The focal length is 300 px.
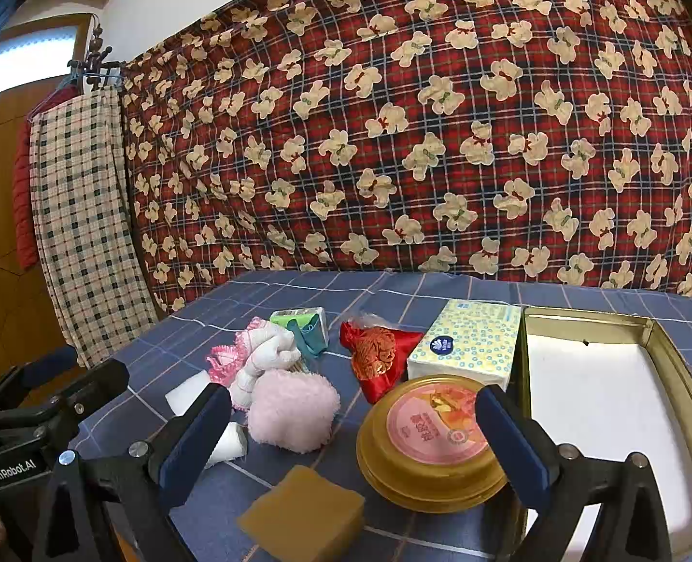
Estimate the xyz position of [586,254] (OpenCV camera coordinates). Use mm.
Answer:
(440, -58, 412)

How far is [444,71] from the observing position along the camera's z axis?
1.242 feet

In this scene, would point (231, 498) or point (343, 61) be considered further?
point (343, 61)

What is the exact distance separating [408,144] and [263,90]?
0.337 metres

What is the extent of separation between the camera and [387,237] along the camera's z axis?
1.811 feet

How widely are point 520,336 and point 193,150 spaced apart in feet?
2.594

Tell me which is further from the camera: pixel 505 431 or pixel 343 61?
pixel 343 61

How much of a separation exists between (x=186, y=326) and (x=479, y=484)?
1.651 ft

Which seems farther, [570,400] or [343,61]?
[343,61]

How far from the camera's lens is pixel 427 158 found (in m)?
0.457

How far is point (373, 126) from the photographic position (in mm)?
467

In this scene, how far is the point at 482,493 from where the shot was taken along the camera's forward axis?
130mm

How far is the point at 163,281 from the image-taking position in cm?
88.2

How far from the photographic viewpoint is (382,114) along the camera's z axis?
1.488 ft

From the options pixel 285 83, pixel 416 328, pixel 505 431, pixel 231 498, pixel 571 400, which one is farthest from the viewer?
pixel 285 83

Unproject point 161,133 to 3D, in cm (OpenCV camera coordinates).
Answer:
(-53.0, -43.3, 65.7)

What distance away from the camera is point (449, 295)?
0.466 meters

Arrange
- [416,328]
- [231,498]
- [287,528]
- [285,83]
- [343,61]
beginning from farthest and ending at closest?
[285,83]
[343,61]
[416,328]
[231,498]
[287,528]

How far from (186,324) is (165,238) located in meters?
0.512

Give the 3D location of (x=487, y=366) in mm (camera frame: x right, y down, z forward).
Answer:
(118, 69, 219)

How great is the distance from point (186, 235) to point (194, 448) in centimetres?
87.8

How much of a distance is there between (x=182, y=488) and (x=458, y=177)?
0.515 metres

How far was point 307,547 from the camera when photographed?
11.2cm
